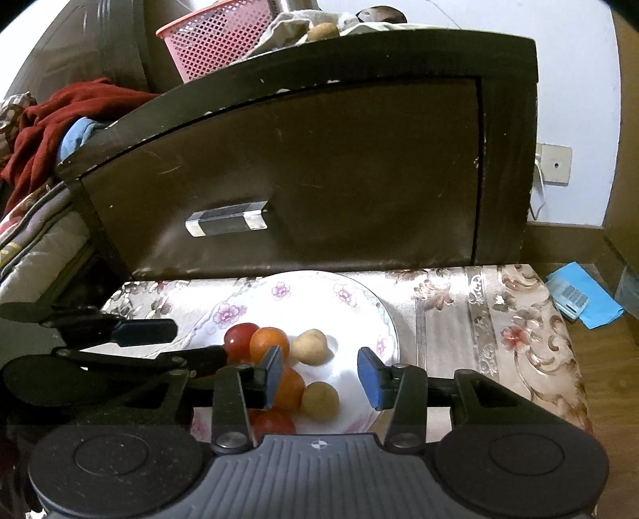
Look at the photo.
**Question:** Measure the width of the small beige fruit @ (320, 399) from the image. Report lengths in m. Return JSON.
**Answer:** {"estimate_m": 0.024}

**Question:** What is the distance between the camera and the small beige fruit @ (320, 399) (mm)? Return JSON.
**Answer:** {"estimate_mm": 178}

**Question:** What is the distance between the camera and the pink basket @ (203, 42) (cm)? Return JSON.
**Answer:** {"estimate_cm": 31.6}

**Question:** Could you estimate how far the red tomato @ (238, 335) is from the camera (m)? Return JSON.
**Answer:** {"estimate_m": 0.231}

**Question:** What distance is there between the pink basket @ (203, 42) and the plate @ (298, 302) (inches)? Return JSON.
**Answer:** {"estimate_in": 16.6}

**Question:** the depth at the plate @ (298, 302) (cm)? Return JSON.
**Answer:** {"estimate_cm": 26.3}

